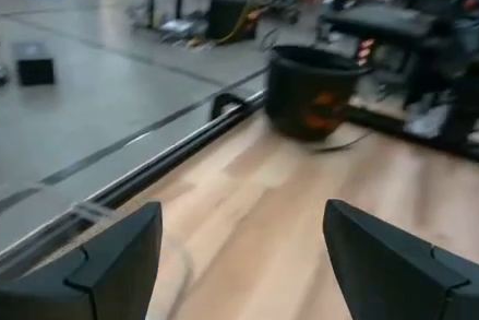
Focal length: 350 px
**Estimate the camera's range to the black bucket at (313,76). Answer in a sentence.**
In camera coordinates, the black bucket at (313,76) has a depth of 0.558m.

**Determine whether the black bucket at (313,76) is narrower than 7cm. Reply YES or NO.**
NO

